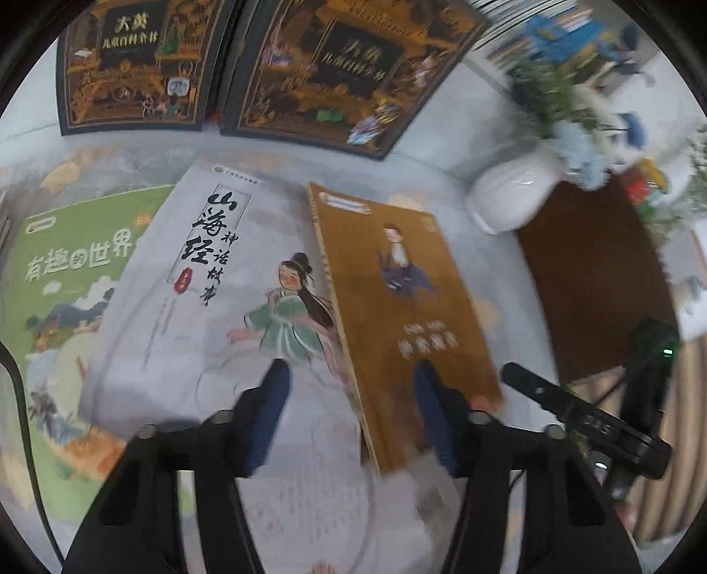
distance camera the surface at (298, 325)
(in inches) 6.6 inches.
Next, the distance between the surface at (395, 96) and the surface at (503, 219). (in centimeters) Roughly 22.3 centimeters in a straight line.
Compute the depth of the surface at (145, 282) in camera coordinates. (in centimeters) It's roughly 12.9 centimeters from the lens.
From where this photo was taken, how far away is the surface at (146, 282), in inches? The depth is 5.1 inches.
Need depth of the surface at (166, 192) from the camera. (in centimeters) 16.5 centimeters.
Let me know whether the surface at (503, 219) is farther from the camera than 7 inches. Yes.
